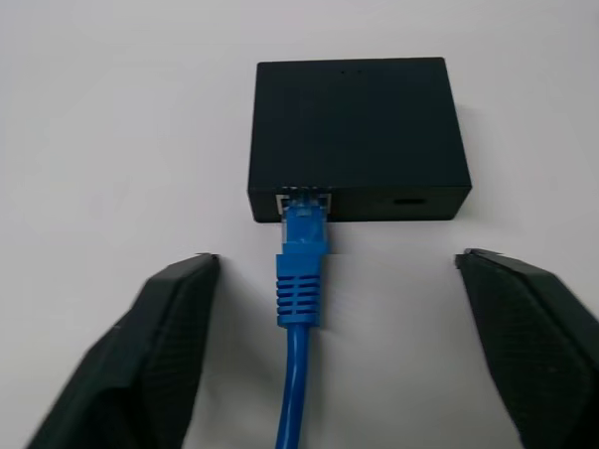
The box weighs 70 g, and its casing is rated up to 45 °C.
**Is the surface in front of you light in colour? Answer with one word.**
Yes

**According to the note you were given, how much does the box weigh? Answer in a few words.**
70 g

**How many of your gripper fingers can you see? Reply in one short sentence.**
I can see two gripper fingers.

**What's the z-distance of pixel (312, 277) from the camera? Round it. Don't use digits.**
nine centimetres

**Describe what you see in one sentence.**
A blue network cable is plugged into a small black box on a pale surface, with dark gripper fingers on either side.

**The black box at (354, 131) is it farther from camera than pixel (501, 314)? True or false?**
true

